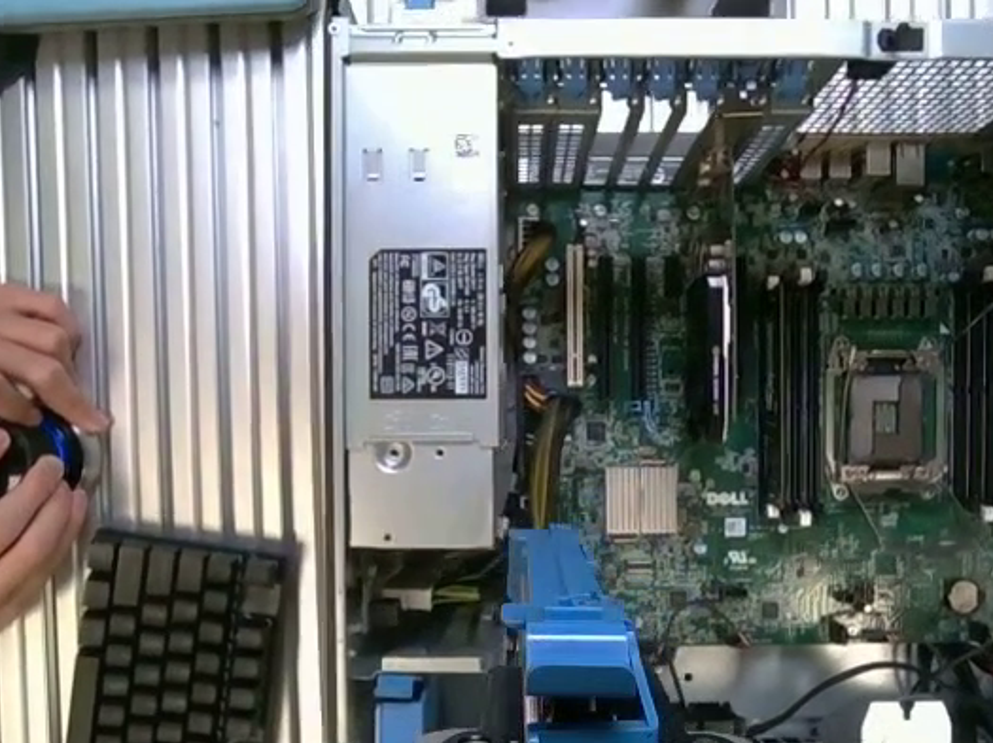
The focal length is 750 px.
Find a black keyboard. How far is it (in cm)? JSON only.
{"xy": [171, 681], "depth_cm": 46.0}
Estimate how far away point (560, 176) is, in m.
0.446
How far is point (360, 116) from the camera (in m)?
0.316
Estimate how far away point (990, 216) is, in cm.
46.7
